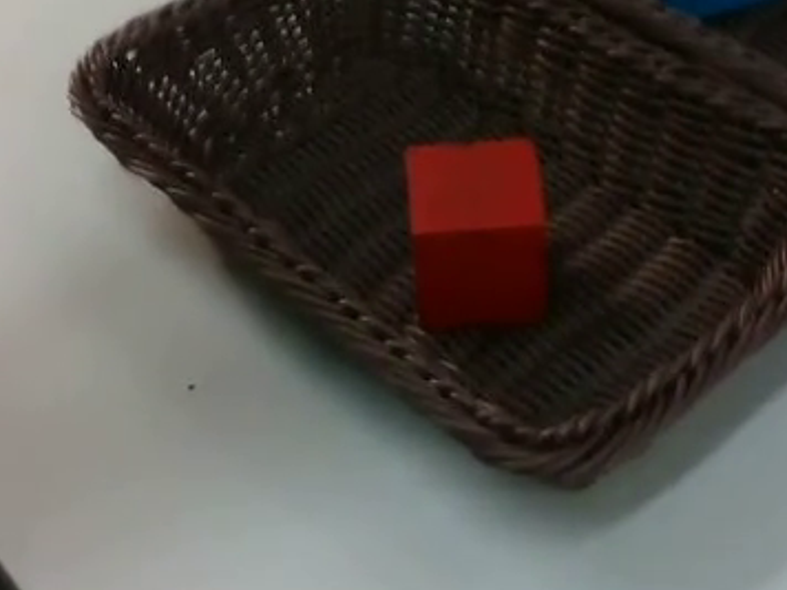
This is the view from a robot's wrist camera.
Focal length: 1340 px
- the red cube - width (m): 0.049
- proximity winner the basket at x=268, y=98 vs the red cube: red cube
